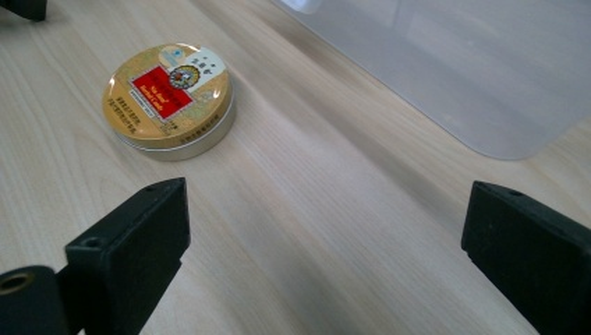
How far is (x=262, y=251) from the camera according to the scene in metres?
0.15

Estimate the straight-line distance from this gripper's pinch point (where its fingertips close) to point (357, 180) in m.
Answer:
0.06

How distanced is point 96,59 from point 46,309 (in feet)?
0.71

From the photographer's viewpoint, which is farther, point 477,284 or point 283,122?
point 283,122

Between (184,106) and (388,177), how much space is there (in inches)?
4.54

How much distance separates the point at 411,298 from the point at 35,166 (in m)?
0.21

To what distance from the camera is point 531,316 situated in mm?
70

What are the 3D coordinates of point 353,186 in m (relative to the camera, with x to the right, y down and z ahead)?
(0.031, 0.010, 0.161)

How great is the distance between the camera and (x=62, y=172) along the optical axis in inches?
6.77

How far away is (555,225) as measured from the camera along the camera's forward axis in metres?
0.07

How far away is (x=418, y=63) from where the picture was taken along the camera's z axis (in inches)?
7.84

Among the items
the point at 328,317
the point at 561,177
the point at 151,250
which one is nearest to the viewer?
the point at 151,250

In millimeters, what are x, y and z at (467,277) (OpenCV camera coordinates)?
(79, 50, 138)

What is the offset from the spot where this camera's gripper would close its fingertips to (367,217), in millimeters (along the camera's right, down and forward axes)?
(28, 19, 40)

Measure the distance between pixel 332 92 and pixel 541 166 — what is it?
0.401 feet

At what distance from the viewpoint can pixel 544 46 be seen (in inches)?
7.95

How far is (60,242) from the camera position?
0.15 meters

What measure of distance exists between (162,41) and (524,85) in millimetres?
245

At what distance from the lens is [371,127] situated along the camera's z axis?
0.18 metres

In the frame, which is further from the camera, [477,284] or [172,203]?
[477,284]

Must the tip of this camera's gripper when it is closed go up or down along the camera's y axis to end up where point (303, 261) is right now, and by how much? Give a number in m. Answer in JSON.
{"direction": "down", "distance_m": 0.038}

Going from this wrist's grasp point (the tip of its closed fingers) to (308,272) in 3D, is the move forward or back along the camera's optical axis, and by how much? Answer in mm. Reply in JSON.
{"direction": "forward", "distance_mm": 29}

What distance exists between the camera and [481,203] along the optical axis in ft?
0.28

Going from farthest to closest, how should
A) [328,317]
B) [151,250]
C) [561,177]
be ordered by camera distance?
[561,177]
[328,317]
[151,250]

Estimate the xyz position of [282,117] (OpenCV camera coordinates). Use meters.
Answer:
(-0.008, -0.030, 0.183)

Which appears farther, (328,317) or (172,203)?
(328,317)

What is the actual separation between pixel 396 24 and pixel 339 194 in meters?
0.14
